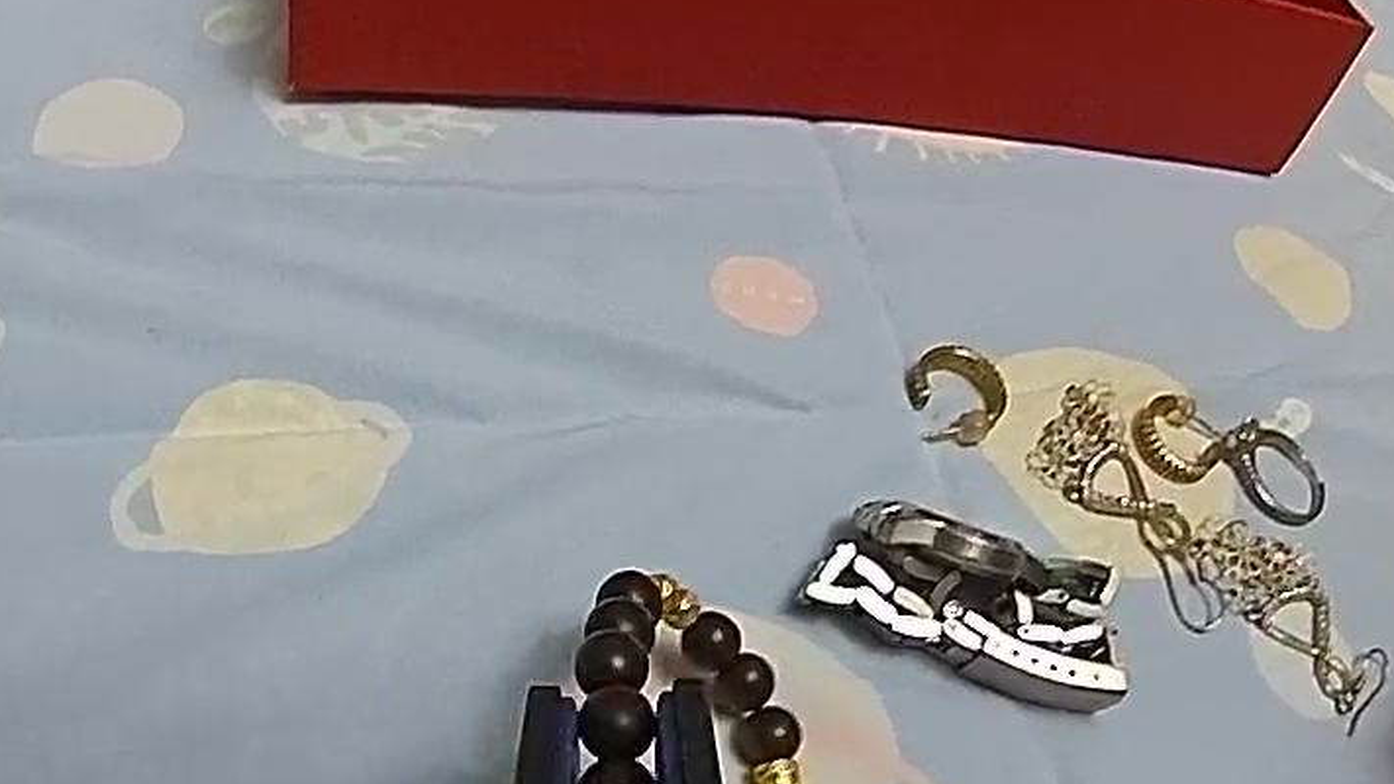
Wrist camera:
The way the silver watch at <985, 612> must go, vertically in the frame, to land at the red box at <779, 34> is up.
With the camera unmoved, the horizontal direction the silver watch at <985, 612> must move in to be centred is left.
